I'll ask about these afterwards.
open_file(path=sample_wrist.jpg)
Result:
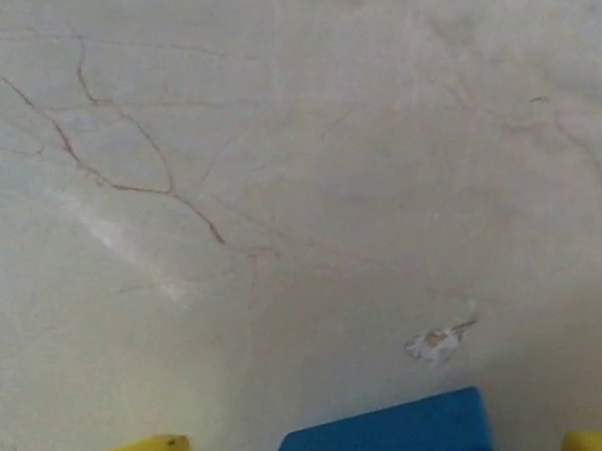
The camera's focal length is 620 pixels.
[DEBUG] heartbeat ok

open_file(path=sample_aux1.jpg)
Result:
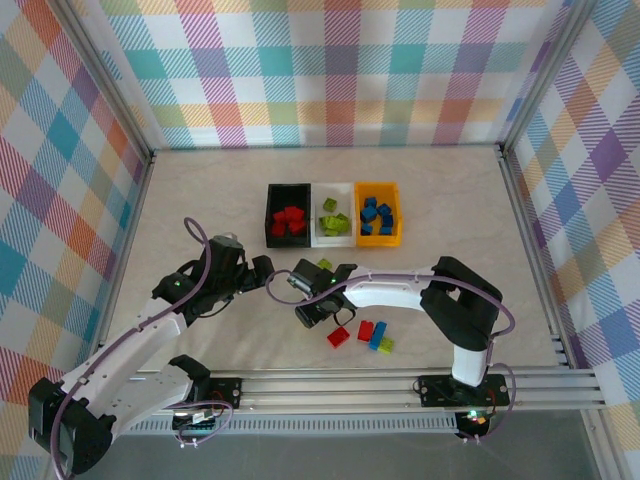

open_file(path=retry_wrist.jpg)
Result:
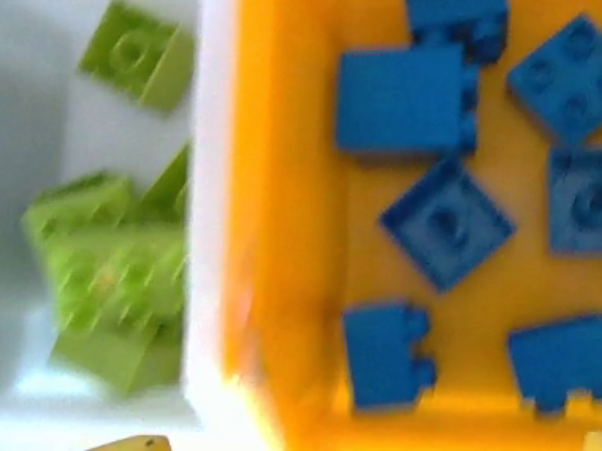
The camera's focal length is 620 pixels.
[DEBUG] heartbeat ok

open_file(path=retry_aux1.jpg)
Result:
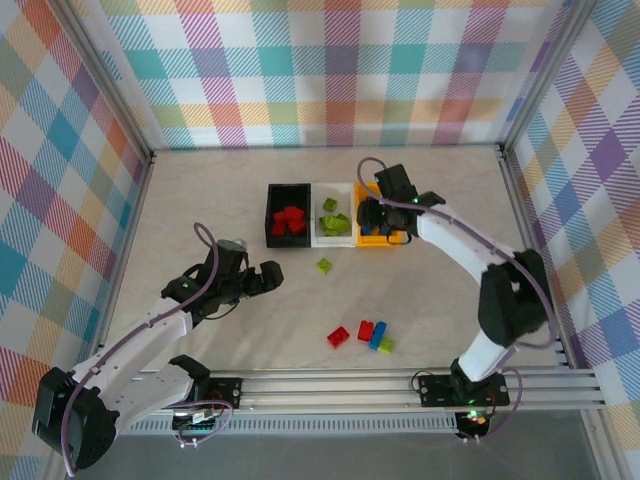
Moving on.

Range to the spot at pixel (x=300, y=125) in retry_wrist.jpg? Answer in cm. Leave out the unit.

17.4

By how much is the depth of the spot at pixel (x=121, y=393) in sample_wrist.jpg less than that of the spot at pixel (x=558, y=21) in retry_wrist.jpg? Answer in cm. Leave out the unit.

9.6

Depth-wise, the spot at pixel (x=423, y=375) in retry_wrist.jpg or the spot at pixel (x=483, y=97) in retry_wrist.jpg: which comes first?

spot at pixel (x=423, y=375) in retry_wrist.jpg

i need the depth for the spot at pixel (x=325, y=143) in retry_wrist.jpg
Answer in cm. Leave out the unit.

19.4

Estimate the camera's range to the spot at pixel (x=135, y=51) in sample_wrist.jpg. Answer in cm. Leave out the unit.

10.0

